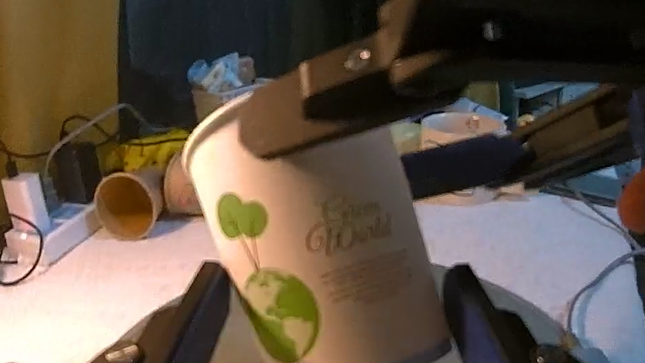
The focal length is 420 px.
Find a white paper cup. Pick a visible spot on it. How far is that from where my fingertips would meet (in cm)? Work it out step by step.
Where the fingertips would meet: at (331, 277), depth ≈ 13.1 cm
White paper cup: at (319, 238), depth ≈ 9.8 cm
Ahead = object depth − fingertip depth = 9.8 − 13.1 = -3.3 cm
Right of the fingertips ≈ -0.3 cm
Down from the fingertips ≈ -1.8 cm
Distance = √(ahead² + right² + down²) = √((-3.3)² + (-0.3)² + (-1.8)²) = 3.8 cm
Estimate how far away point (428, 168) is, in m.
0.157
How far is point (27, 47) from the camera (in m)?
0.357
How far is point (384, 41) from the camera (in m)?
0.077
